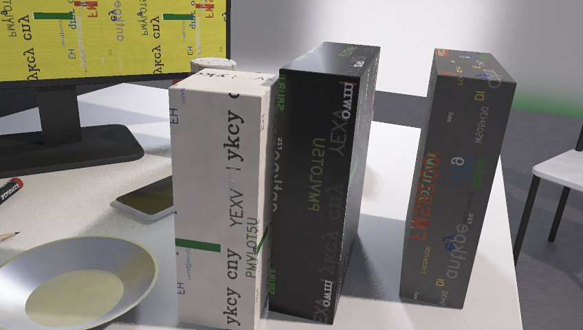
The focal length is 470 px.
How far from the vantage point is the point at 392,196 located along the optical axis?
0.658 meters

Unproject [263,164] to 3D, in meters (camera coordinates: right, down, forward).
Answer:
(-0.021, 0.000, 0.351)

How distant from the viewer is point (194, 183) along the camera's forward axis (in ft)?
1.150

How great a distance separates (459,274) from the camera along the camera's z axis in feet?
1.403

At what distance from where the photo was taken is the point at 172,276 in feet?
1.519

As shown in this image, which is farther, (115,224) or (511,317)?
(115,224)

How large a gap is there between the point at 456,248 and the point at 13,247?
1.462ft

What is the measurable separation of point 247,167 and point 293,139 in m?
0.044

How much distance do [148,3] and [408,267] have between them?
560 mm

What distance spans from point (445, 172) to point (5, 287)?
394mm

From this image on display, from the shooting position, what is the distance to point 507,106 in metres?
0.366

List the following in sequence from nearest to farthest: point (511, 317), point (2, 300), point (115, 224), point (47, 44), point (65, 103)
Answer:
1. point (2, 300)
2. point (511, 317)
3. point (115, 224)
4. point (47, 44)
5. point (65, 103)

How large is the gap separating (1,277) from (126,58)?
1.386 feet

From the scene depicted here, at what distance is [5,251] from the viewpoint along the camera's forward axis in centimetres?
48.6

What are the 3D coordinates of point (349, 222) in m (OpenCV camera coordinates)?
(0.052, 0.052, 0.423)

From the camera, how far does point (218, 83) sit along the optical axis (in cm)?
34.4

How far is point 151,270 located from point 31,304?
102 mm

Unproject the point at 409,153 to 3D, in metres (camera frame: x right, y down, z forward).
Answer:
(0.207, -0.020, 0.826)

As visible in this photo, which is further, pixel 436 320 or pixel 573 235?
pixel 573 235

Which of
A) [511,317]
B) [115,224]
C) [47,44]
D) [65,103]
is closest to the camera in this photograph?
[511,317]

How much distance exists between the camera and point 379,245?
53.8 cm

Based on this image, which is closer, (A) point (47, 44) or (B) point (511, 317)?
(B) point (511, 317)

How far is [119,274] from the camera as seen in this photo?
0.452 m
